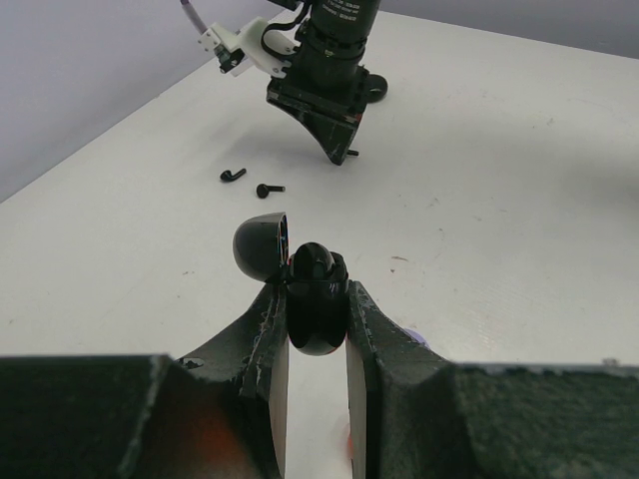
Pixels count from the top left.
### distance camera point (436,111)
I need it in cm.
The camera is 52.4 centimeters from point (436,111).

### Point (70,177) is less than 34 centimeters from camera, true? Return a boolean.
false

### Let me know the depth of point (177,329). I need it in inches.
Roughly 14.2 inches.

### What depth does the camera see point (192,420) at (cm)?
Approximately 4.5 centimeters.

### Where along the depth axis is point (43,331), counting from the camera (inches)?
Approximately 14.7 inches.

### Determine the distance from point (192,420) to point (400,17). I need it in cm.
It's about 80.0 centimeters.

